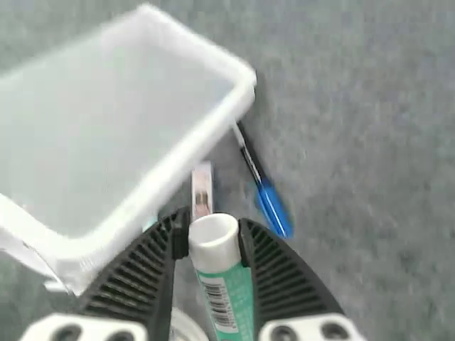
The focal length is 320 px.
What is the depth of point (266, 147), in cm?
27.7
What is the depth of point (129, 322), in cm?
7.7
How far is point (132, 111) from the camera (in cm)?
28.2
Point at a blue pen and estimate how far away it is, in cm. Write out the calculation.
Pixel: (264, 195)
Edges: (233, 129), (287, 237)
Apparent size = √((287 - 233)² + (237 - 129)²) = 121 px
Actual size ≈ 10.2 cm
Distance = focal length × actual size / apparent size = 320 × 10.2 / 121 = 27.0 cm
